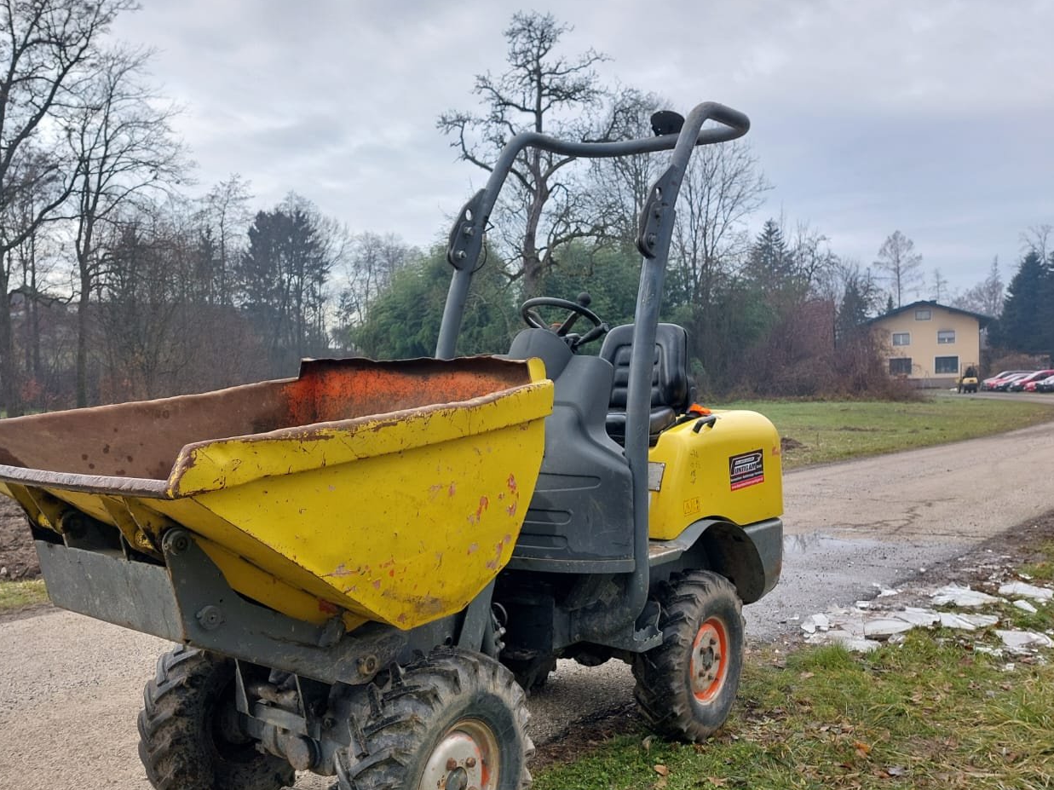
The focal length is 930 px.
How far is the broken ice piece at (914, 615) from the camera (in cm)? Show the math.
Edges: (894, 612), (939, 621)
Real size ≈ 28.9 cm
Apparent size = √((939 − 894)² + (621 − 612)²) = 46 px
Depth = focal length × real size ÷ apparent size = 930 × 28.9 ÷ 46 = 584.3 cm
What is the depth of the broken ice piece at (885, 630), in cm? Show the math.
Edges: (863, 628), (914, 626)
Real size ≈ 30.5 cm
Apparent size = √((914 − 863)² + (628 − 626)²) = 51 px
Depth = focal length × real size ÷ apparent size = 930 × 30.5 ÷ 51 = 556.2 cm
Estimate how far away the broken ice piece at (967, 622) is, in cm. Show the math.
Edges: (938, 620), (997, 623)
Real size ≈ 36.6 cm
Apparent size = √((997 − 938)² + (623 − 620)²) = 59 px
Depth = focal length × real size ÷ apparent size = 930 × 36.6 ÷ 59 = 576.9 cm
